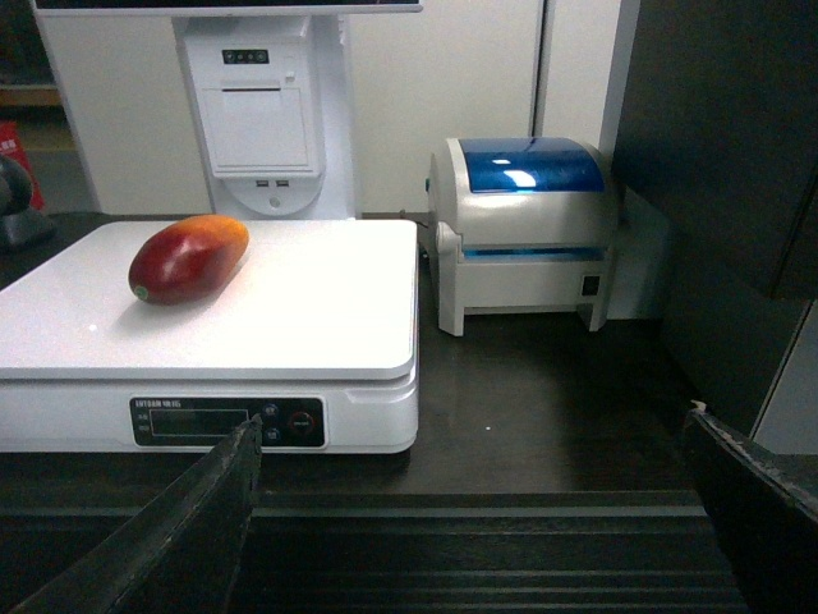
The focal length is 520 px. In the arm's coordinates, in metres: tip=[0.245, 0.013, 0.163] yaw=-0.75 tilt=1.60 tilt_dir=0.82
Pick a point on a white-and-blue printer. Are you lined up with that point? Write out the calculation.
White-and-blue printer: pixel (524, 230)
Where the gripper would land if lowered straight down: below the picture
Offset right in the picture ≈ 0.084 m
Offset up in the picture ≈ 0.382 m
Picture right, in the arm's axes = (cos(yaw), sin(yaw)) = (cos(-0.75), sin(-0.75)) = (0.732, -0.682)
Picture up, in the arm's axes = (-sin(yaw), cos(yaw)) = (0.682, 0.732)
Move = offset right × picture right + offset up × picture up = 0.084 × (0.732, -0.682) + 0.382 × (0.682, 0.732) = (0.322, 0.222) m
Target = tip + move = (0.245, 0.013) + (0.322, 0.222) = (0.567, 0.235) m
Length of the move = √(0.322² + 0.222²) = 0.391 m
Lined up (within 0.02 m)? 0.391 ≥ 0.02, so no
